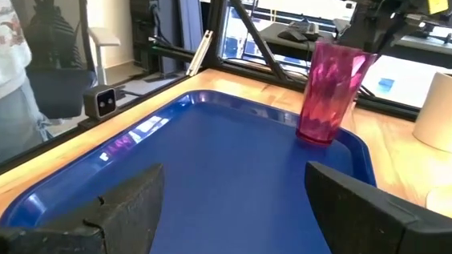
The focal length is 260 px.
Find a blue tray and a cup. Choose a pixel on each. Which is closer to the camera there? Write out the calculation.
Blue tray: pixel (237, 226), depth ≈ 29.3 cm
Cup: pixel (341, 62), depth ≈ 38.9 cm
Depths: 29.3 < 38.9
Closer to the camera: blue tray
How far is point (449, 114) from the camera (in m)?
0.496
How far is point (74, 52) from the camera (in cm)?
132.2
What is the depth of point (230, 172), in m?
0.376
